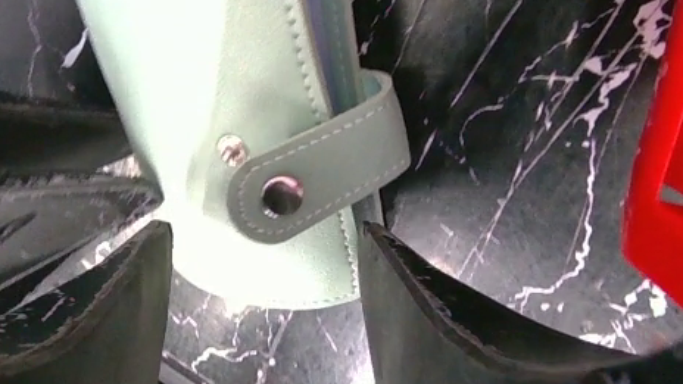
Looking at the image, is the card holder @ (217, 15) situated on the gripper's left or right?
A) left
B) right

A) left

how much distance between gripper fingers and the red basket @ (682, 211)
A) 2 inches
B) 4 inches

B) 4 inches

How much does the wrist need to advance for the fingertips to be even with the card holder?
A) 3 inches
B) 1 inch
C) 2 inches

B) 1 inch

